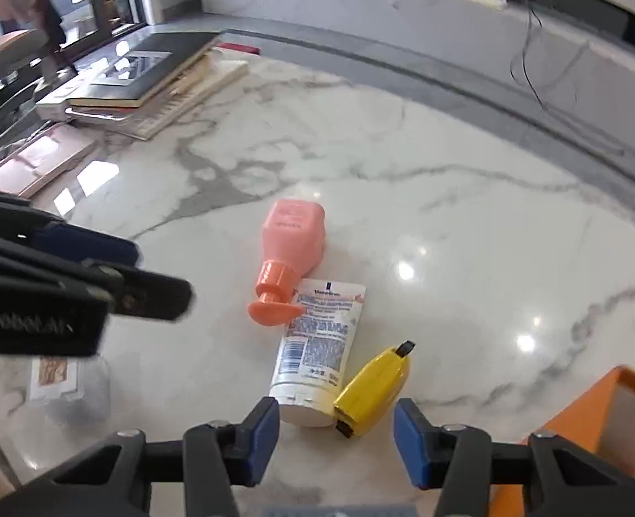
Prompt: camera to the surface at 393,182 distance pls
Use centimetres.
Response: ~40.3 centimetres

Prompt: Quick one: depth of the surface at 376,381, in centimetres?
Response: ~21.8 centimetres

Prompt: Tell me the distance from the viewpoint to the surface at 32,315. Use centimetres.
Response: ~8.8 centimetres

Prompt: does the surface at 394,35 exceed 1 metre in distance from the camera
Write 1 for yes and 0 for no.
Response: 1

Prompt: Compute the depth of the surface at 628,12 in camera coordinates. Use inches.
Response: ~42.2 inches

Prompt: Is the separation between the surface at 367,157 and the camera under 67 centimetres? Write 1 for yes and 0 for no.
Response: 1

